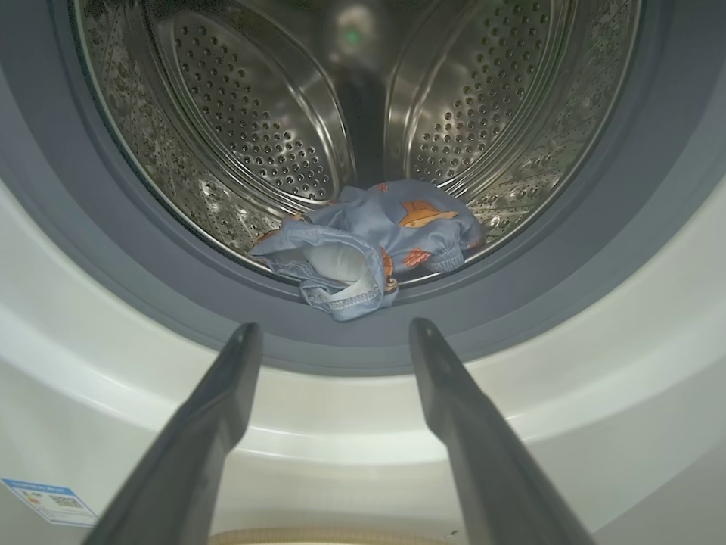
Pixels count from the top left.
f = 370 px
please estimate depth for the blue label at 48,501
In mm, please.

312 mm.

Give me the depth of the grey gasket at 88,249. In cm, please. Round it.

17 cm.

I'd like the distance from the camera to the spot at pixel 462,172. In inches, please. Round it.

20 in.

